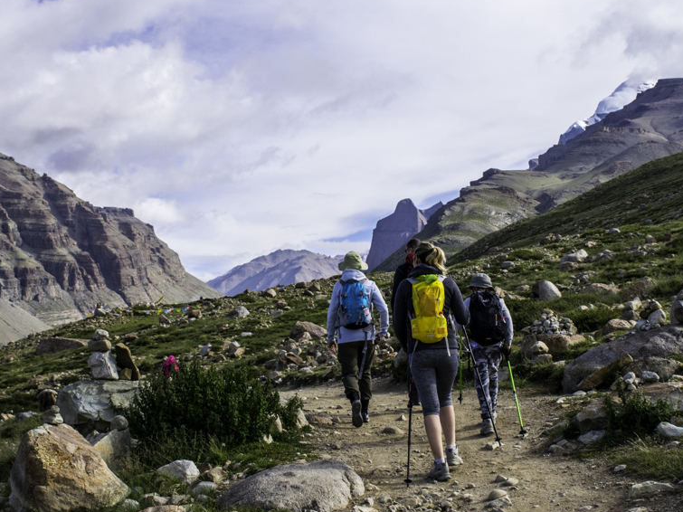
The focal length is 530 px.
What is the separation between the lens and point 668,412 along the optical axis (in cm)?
695

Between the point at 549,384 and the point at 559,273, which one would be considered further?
the point at 559,273

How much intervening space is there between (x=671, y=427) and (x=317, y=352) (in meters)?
13.5

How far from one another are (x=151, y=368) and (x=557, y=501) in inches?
679

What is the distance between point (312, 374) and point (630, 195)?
4955 cm

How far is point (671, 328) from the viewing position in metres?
10.1

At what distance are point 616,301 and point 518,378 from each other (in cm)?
605

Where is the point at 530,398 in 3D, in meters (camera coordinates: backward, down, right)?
(-10.44, 2.79, 3.70)

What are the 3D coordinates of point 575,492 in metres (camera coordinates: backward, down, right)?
(-5.98, 2.64, 2.62)

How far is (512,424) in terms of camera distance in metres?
9.13

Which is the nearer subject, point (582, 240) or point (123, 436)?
point (123, 436)

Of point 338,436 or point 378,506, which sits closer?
point 378,506

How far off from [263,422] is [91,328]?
89.5ft

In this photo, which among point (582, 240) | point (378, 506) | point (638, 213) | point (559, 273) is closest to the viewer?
point (378, 506)

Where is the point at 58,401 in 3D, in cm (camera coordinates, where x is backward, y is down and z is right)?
(-1050, 281, -547)

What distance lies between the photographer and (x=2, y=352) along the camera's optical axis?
106ft

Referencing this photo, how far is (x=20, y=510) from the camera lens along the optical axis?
621 centimetres

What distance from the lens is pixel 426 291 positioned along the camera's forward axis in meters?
6.91

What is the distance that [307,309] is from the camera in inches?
1090

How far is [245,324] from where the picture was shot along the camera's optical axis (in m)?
25.8

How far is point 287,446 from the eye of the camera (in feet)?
27.9

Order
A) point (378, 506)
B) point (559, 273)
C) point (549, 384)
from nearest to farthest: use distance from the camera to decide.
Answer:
point (378, 506), point (549, 384), point (559, 273)

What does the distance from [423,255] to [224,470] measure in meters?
4.02
